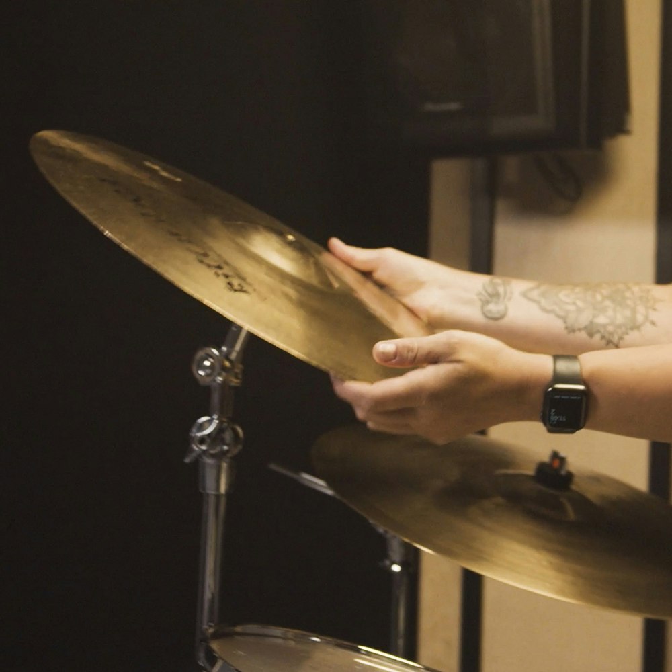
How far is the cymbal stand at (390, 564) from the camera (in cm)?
268.8
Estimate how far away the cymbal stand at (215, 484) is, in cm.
248.3
